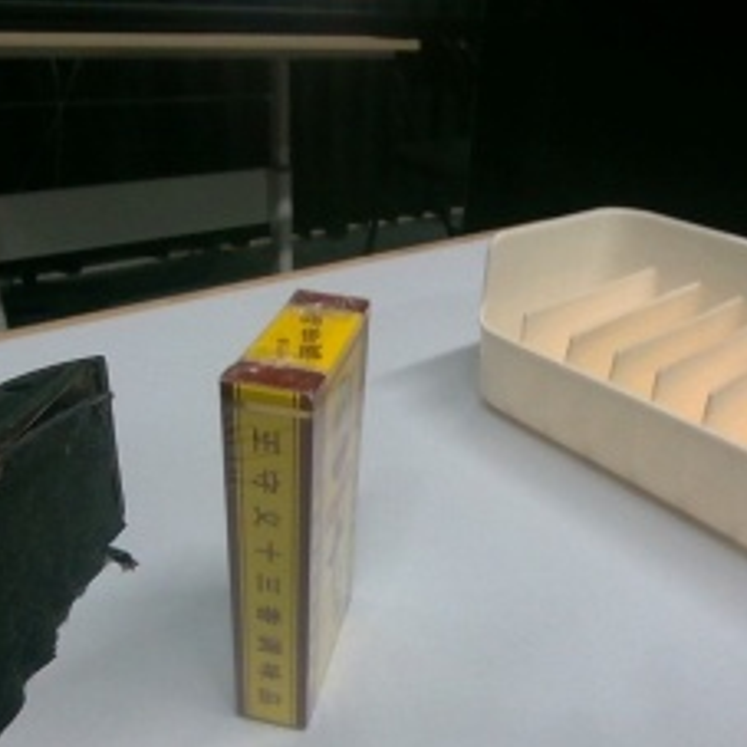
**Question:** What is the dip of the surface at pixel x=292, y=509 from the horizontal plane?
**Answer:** 88 deg

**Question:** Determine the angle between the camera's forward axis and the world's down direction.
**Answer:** 63 deg

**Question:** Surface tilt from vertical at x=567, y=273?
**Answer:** 3 deg

